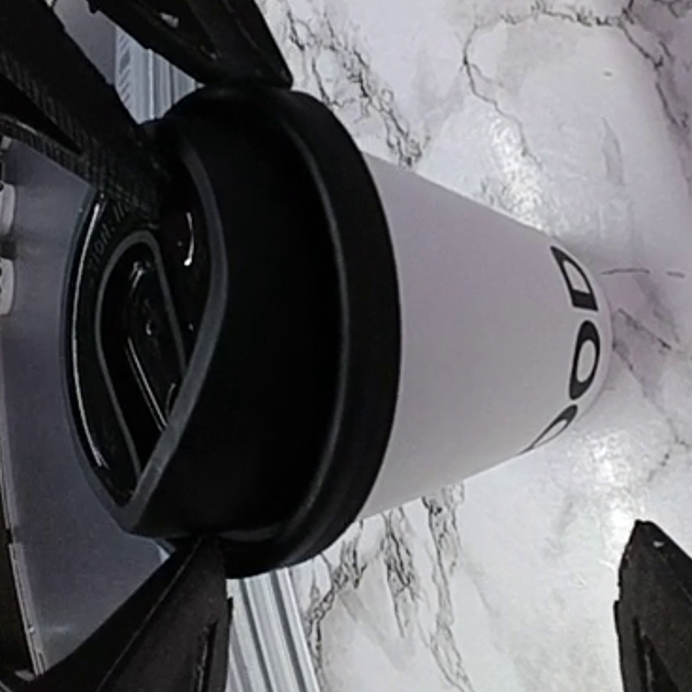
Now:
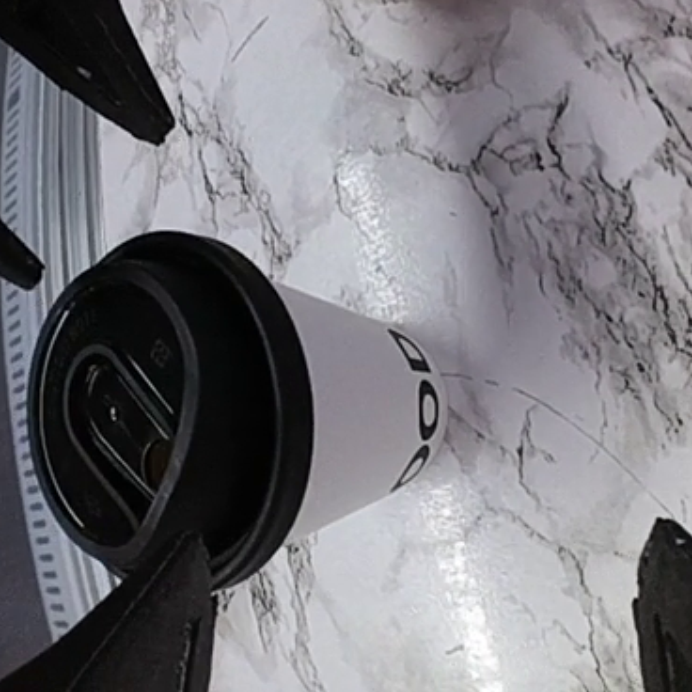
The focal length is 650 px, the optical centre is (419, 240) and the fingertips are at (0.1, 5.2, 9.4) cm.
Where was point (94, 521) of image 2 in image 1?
[109, 460]
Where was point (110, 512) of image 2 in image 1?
[121, 451]
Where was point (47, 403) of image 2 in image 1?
[82, 314]
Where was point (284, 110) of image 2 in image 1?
out of view
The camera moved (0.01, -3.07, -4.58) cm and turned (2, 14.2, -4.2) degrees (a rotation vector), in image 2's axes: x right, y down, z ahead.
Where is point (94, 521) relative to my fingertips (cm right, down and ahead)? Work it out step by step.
Same point in image 1: (109, 460)
Lens distortion: too large to triangulate
Depth by eye ≈ 12.6 cm
Right of the camera ≈ -7.4 cm
Down from the camera ≈ 6.4 cm
From the fingertips = (right, down, depth) - fingertips = (-7.4, 6.4, 12.6) - (0.1, 5.2, 9.4) = (-7.5, 1.2, 3.2) cm
Between the fingers? no
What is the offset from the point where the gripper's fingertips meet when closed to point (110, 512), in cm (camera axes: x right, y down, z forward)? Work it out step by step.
Same point in image 1: (121, 451)
Lens distortion: too large to triangulate
Depth by eye ≈ 12.7 cm
Right of the camera ≈ -7.0 cm
Down from the camera ≈ 6.2 cm
From the fingertips = (right, down, depth) - fingertips = (-7.0, 6.2, 12.7) - (0.1, 5.2, 9.4) = (-7.1, 1.0, 3.3) cm
Between the fingers? no
